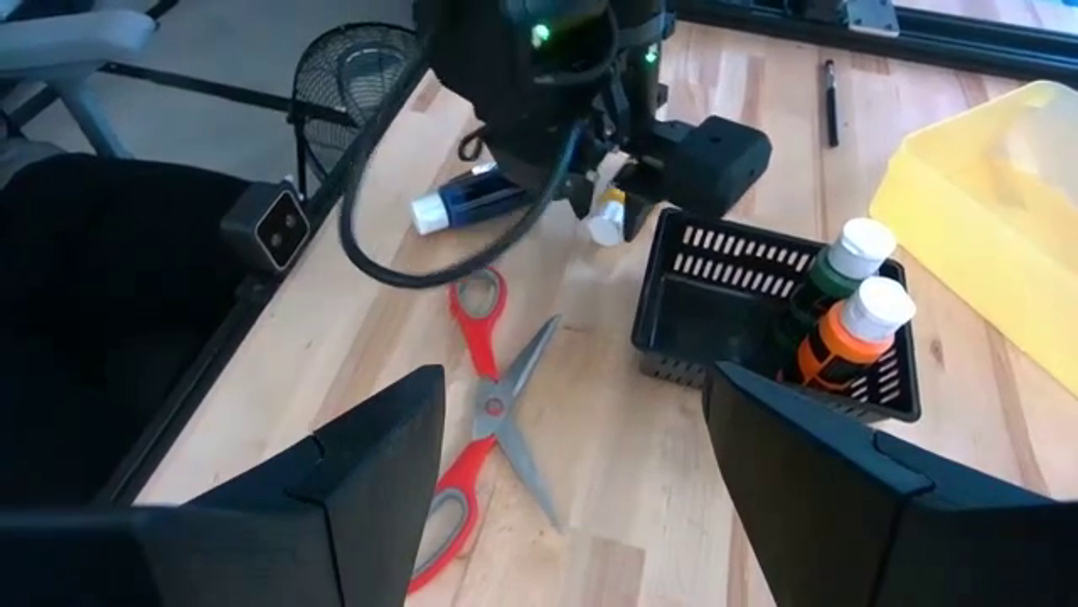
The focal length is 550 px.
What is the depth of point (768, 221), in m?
0.430
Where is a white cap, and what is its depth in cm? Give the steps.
Position in the image: (881, 309)
Opposite edges: (853, 334), (901, 285)
Size in pixels = √((901 − 853)² + (334 − 285)²) = 69 px
True size ≈ 3.3 cm
Depth = focal length × true size / size in pixels = 550 × 3.3 / 69 = 26.3 cm
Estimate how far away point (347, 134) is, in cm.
126.3
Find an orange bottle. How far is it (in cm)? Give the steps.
Position in the image: (851, 338)
Opposite edges: (804, 384), (902, 286)
Size in pixels = √((902 − 804)² + (384 − 286)²) = 139 px
True size ≈ 7.5 cm
Depth = focal length × true size / size in pixels = 550 × 7.5 / 139 = 29.7 cm
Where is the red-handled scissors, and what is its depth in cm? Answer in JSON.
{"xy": [496, 429], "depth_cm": 32.1}
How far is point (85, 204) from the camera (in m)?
0.623
